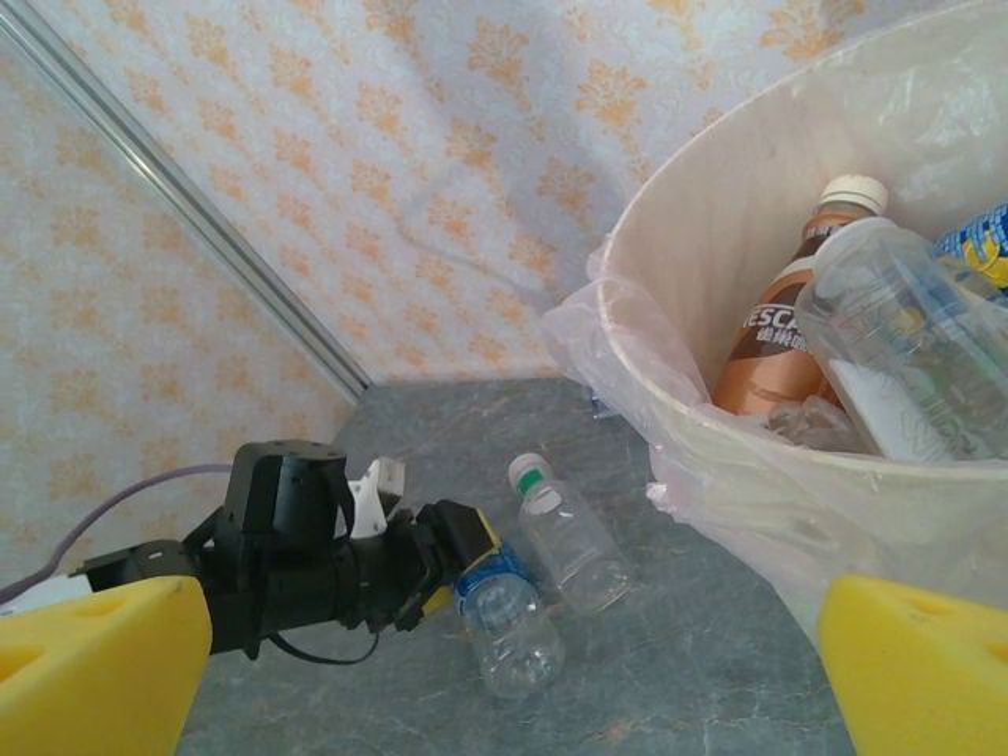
### How wide is the white-capped bottle at pixel <583, 559> where the fingers would close on it in millimeters?
57

### In the actual world, the beige bin at pixel <904, 109> is how far from the brown bottle at pixel <772, 369> in millimeters?
153

### Estimate the camera's range to the white-capped bottle at pixel <583, 559>. Answer in millimeters.
472

